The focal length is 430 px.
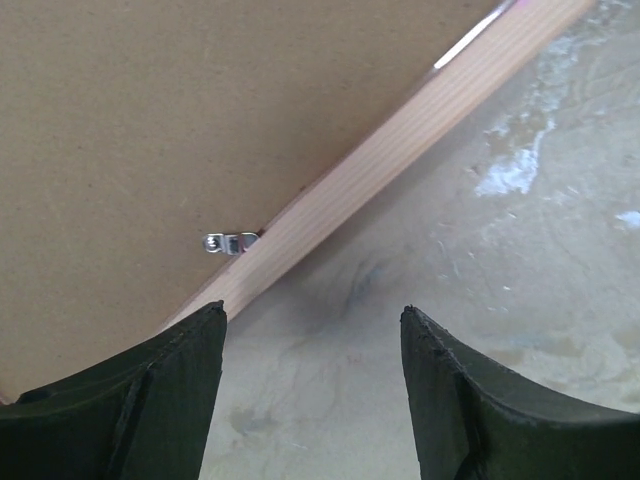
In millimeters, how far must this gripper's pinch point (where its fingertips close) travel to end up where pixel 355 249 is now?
34

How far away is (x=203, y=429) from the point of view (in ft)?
0.40

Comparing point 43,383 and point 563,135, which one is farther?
point 43,383

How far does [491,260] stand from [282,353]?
0.317 ft

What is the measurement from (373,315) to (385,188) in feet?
0.18

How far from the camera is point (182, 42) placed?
0.15 metres

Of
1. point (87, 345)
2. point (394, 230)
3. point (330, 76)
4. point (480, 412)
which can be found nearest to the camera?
point (480, 412)

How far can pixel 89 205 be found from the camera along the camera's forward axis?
0.559 feet

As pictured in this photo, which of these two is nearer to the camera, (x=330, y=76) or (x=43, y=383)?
(x=330, y=76)

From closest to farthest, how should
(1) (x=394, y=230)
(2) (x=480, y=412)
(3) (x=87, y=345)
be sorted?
(2) (x=480, y=412) → (1) (x=394, y=230) → (3) (x=87, y=345)

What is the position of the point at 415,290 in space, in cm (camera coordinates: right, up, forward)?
(3.9, -2.0, 17.2)

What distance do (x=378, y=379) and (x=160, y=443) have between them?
0.11 m

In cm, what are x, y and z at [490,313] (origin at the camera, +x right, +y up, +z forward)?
(6.9, -3.0, 17.0)

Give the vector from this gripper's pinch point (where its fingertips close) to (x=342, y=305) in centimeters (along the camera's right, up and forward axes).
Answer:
(1.2, -0.1, 2.9)

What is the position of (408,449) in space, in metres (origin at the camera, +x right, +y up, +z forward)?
(0.041, -0.098, 0.197)

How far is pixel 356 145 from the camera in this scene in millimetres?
148

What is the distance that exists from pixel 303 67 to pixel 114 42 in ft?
0.22

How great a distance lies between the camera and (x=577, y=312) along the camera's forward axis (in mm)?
164

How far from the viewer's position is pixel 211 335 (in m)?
0.13

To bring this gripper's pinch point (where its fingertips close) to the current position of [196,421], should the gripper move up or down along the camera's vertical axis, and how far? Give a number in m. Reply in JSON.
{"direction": "down", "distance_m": 0.024}

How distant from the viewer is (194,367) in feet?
0.38

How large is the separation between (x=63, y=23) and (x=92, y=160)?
4.7 centimetres

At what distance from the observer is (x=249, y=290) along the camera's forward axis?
0.17 metres

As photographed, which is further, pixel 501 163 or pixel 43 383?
pixel 43 383

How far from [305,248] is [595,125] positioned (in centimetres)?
11.0

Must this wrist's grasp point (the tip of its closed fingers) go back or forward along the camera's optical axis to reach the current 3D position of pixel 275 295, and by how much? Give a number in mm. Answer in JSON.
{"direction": "forward", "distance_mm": 31}

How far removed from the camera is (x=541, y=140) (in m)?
0.15
